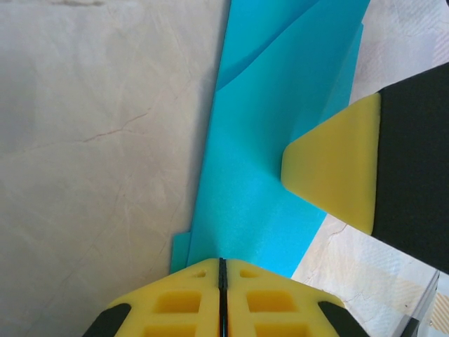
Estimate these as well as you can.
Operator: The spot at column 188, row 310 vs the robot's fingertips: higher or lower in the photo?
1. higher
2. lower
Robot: 2. lower
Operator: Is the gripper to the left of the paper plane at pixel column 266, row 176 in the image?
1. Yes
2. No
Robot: 1. Yes
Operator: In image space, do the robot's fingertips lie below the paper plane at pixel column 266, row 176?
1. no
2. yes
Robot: 2. yes
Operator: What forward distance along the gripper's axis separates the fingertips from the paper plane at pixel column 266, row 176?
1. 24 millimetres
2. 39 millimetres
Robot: 1. 24 millimetres
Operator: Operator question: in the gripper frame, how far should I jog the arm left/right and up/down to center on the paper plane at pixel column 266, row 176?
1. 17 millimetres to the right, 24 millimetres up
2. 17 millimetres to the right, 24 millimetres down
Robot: 1. 17 millimetres to the right, 24 millimetres up
